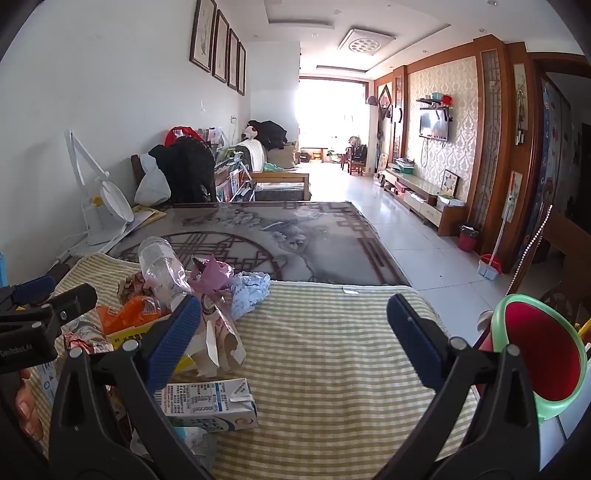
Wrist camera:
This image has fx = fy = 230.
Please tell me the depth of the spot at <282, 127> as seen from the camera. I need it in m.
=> 3.43 metres.
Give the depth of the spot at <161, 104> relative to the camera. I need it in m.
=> 0.92 metres.
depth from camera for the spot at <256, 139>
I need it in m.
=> 3.16 metres.
